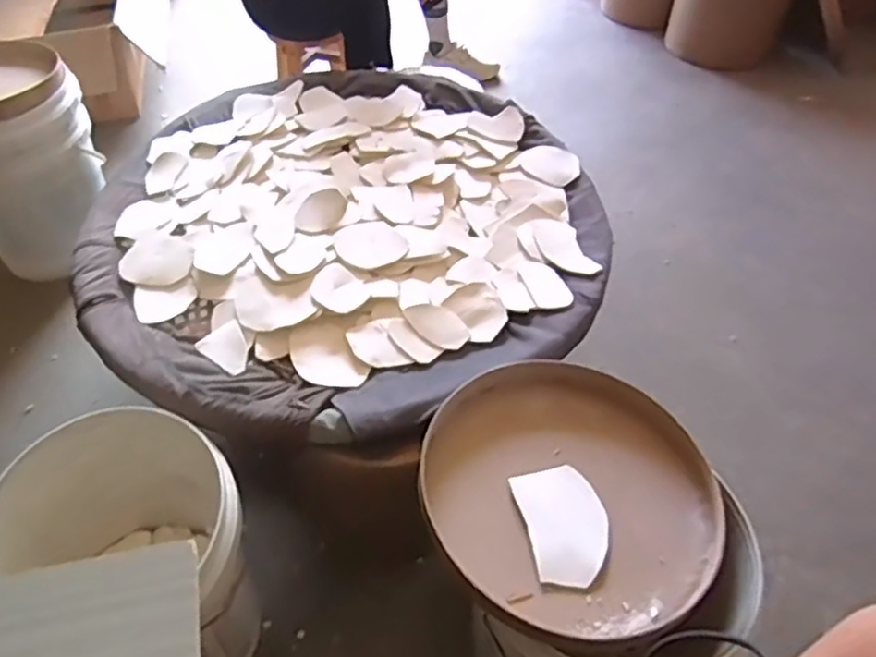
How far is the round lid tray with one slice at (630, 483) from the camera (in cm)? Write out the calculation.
Endpoints: (422, 501), (722, 501)
Physical size ~ 31.8 cm
Size in the image = 722 - 422 = 300 px
Focal length ~ 690 px
Depth = focal length * physical size / size in the image = 690 * 31.8 / 300 = 73.1 cm
